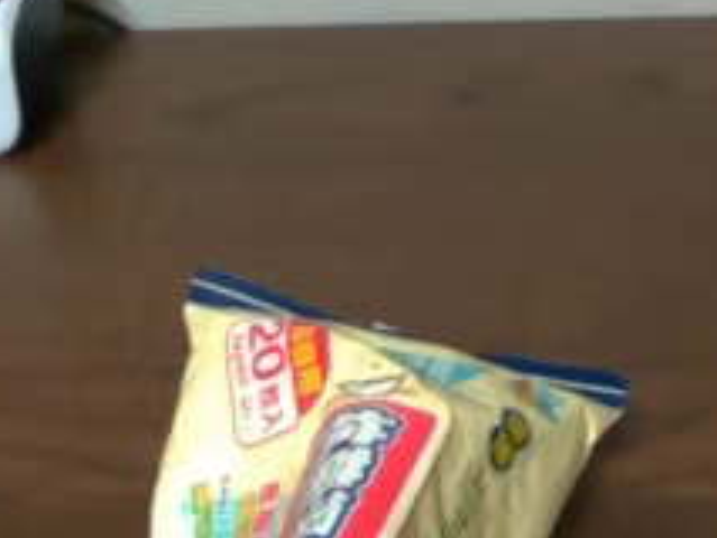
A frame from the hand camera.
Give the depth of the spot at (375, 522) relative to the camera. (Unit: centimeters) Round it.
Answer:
23
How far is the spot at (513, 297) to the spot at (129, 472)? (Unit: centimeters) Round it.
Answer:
14
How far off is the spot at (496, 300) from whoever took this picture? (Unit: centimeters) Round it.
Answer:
38
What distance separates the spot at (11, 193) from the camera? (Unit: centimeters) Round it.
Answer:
47
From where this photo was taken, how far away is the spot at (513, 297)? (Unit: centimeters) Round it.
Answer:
39
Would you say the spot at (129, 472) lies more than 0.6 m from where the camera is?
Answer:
no
